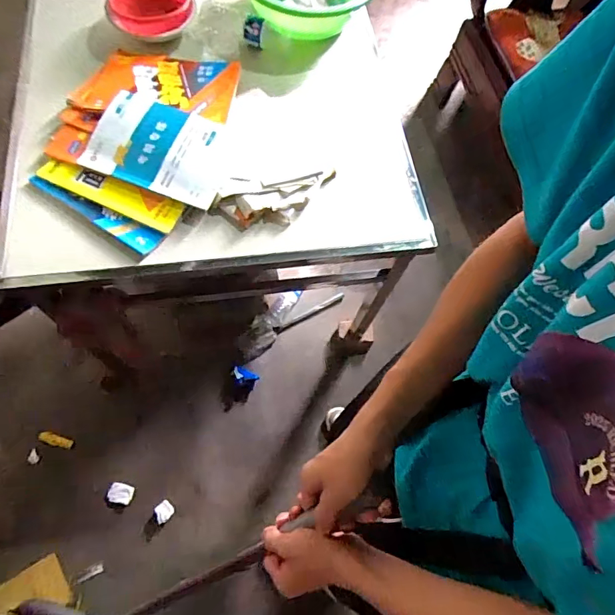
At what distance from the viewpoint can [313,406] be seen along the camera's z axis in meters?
1.35

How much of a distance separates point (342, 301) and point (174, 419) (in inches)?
24.65

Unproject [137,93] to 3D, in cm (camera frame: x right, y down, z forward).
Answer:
(-34.6, -43.7, 90.3)

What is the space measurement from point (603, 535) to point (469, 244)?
1.40 meters

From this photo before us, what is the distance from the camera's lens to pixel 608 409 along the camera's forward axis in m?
0.25

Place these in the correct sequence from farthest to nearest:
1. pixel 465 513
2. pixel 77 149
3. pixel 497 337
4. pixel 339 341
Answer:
1. pixel 339 341
2. pixel 77 149
3. pixel 465 513
4. pixel 497 337

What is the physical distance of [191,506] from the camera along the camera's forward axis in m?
1.17

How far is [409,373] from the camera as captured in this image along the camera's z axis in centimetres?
41.0

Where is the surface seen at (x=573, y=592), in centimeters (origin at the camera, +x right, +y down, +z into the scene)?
(16.8, 18.0, 28.0)

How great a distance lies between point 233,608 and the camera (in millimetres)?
1115

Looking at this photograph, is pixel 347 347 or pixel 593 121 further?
pixel 347 347

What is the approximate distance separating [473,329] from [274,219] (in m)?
0.53

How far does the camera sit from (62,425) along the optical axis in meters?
1.23

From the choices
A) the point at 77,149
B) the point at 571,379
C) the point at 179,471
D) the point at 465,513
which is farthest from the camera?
the point at 179,471

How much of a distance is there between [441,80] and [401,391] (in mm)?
1700

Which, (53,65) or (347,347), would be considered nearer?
(53,65)

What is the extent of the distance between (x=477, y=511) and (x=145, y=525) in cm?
102.8

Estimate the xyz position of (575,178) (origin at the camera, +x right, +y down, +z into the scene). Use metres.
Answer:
(0.183, -0.088, 0.303)

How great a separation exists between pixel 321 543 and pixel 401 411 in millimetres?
159

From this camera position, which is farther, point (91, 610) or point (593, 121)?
point (91, 610)

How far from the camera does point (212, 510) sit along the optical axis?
116.3 cm

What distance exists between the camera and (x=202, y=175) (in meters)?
0.86

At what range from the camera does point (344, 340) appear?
136.3 cm
